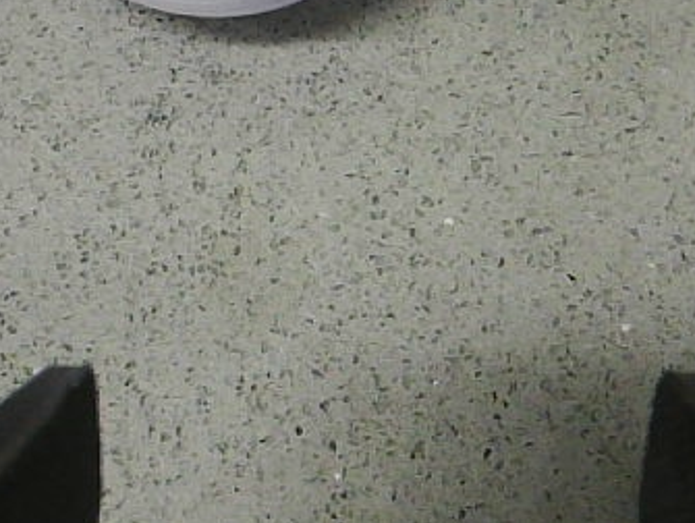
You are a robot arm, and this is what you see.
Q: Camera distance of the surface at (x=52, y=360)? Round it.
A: 29cm
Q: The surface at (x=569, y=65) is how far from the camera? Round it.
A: 31cm
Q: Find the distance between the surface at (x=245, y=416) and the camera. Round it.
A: 29cm
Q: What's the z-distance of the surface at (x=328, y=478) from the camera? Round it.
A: 28cm
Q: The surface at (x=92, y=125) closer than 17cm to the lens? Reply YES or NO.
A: NO
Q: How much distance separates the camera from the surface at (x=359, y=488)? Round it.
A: 28cm
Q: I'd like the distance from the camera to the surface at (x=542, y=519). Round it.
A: 28cm
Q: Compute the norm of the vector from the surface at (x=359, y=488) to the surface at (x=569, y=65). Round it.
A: 14cm
